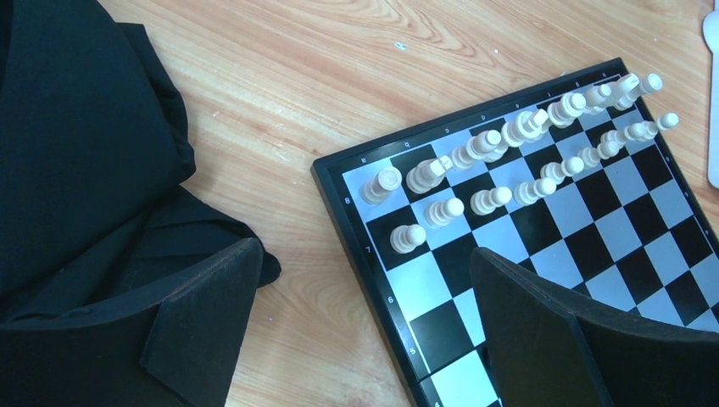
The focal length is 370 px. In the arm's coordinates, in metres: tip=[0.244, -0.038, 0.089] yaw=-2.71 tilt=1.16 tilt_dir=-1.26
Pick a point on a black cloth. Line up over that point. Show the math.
Black cloth: at (108, 228)
Spot straight below the gripper: (332, 270)
Error right in the image ≈ -0.111 m
Error up in the image ≈ 0.010 m
Image right, in the arm's axes = (cos(yaw), sin(yaw)) = (cos(-2.71), sin(-2.71)) = (-0.908, -0.418)
Image up, in the arm's axes = (-sin(yaw), cos(yaw)) = (0.418, -0.908)
Move = error right × image right + error up × image up = -0.111 × (-0.908, -0.418) + 0.010 × (0.418, -0.908) = (0.105, 0.037) m
Target = tip + move = (0.244, -0.038) + (0.105, 0.037) = (0.349, -0.001) m
Distance to move = √(0.105² + 0.037²) = 0.111 m
Lined up before the move (within 0.02 m)? 0.111 ≥ 0.02, so no
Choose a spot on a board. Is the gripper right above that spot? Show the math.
Board: at (615, 237)
Spot straight below the gripper: (332, 270)
Error right in the image ≈ 0.202 m
Error up in the image ≈ 0.029 m
Image right, in the arm's axes = (cos(yaw), sin(yaw)) = (cos(-2.71), sin(-2.71)) = (-0.908, -0.418)
Image up, in the arm's axes = (-sin(yaw), cos(yaw)) = (0.418, -0.908)
Move = error right × image right + error up × image up = 0.202 × (-0.908, -0.418) + 0.029 × (0.418, -0.908) = (-0.171, -0.111) m
Target = tip + move = (0.244, -0.038) + (-0.171, -0.111) = (0.073, -0.149) m
Distance to move = √((-0.171)² + (-0.111)²) = 0.204 m
Lined up (within 0.02 m)? 0.204 ≥ 0.02, so no
